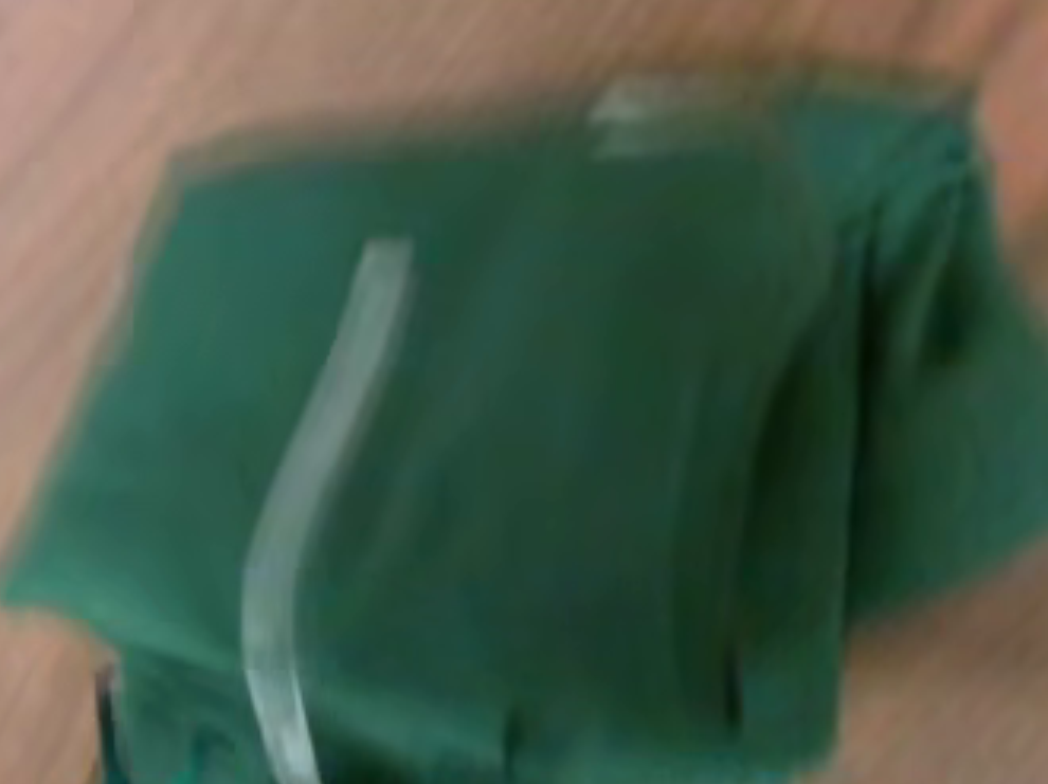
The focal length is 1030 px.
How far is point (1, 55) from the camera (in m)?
0.300
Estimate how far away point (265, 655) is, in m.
0.168
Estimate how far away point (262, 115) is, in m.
0.258
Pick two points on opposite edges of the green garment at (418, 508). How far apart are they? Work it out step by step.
Real size ≈ 17.6 cm
Edge pixels: (89, 627), (1022, 292)
Size in the image = √((1022 - 89)² + (627 - 292)²) = 991 px
